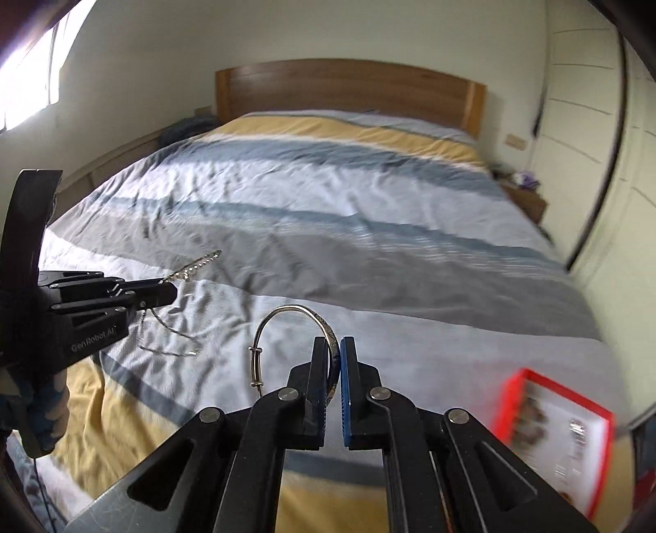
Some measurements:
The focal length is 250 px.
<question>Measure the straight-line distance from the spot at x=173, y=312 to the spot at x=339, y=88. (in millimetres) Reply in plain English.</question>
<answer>It comes to 1574 mm.</answer>
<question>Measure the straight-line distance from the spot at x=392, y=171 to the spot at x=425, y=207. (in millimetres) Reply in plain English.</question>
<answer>It comes to 261 mm.</answer>
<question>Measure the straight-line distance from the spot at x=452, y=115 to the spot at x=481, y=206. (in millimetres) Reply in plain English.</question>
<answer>It comes to 1044 mm.</answer>
